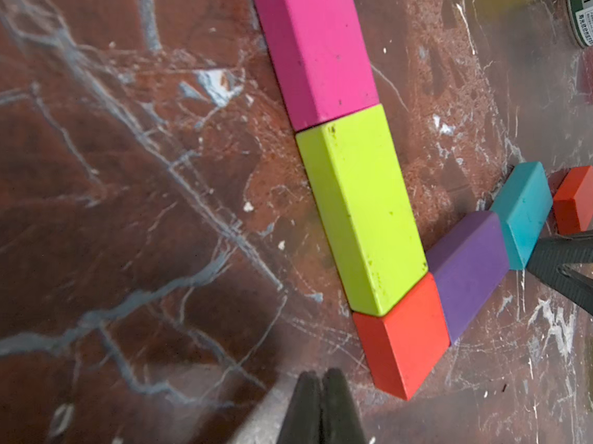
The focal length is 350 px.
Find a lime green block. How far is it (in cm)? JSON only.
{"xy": [347, 149], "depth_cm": 10.7}
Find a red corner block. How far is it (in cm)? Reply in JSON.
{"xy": [406, 340], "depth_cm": 11.8}
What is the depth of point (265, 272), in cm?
10.2
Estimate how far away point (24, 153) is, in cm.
7.0
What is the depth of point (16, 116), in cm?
6.9
